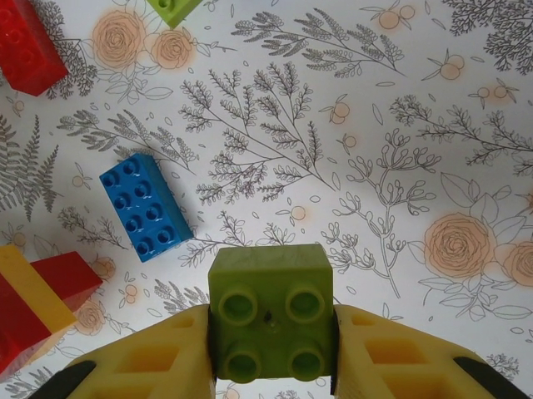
The true width of the blue brick located at (x=146, y=208) is 1.4 inches.
In the comparison between the blue brick located at (x=146, y=208) and the green square brick located at (x=271, y=293), the closer to the camera is the green square brick.
To grasp the green square brick located at (x=271, y=293), the gripper must open about 1.2 inches.
Taking its longest dimension, the blue brick located at (x=146, y=208) measures about 2.4 inches.
